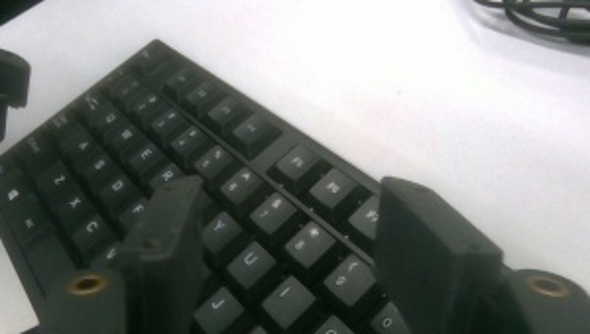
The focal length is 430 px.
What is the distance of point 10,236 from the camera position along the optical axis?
181 millimetres

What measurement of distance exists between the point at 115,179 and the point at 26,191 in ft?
0.16

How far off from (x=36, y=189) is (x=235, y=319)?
0.12 metres

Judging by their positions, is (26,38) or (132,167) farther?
(26,38)

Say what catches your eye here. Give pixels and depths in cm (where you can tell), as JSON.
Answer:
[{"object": "black keyboard", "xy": [130, 142], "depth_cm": 19.5}, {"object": "coiled black cable", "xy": [583, 8]}, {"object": "white counter", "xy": [307, 42], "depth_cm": 25.2}]

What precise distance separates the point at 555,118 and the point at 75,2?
1.117ft

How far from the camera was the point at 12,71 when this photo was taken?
0.18 m

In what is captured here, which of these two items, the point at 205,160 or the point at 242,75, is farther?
the point at 242,75

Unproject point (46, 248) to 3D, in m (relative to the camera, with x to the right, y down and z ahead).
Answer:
(-0.105, 0.034, 0.169)

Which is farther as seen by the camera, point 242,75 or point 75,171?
point 242,75

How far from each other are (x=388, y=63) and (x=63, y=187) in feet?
0.56

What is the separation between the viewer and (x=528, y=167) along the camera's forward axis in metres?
0.18

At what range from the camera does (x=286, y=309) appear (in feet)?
0.44

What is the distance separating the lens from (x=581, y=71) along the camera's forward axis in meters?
0.20

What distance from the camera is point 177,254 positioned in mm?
71

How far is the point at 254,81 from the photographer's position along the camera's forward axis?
0.24 metres

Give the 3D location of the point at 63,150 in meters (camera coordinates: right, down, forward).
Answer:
(-0.116, -0.008, 0.203)

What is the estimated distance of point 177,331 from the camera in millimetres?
71
